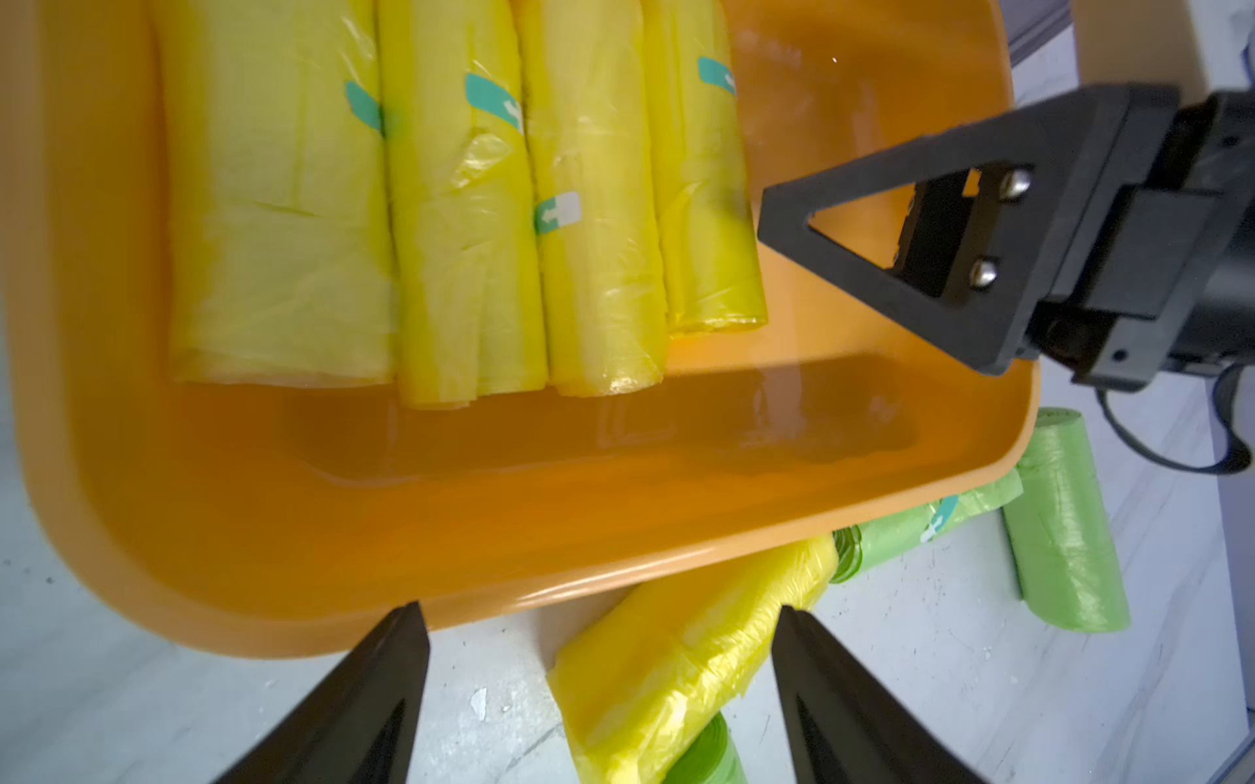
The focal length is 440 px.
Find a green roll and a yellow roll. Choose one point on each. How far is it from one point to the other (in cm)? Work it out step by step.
Green roll: pixel (1056, 518), depth ≈ 28.3 cm
Yellow roll: pixel (582, 39), depth ≈ 14.9 cm
Gap across the image ≈ 35.1 cm
Depth gap = 28.3 − 14.9 = 13.4 cm
Distance = √(gap across the image² + depth gap²) = √(35.1² + 13.4²) = 37.6 cm
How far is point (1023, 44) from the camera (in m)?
0.247
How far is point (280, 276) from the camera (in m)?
0.112
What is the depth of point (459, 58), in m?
0.134
